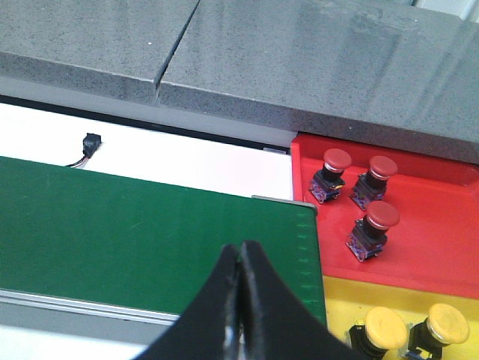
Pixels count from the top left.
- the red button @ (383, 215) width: 36 millimeters
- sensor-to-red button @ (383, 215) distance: 428 millimeters
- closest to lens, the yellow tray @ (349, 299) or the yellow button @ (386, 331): The yellow button
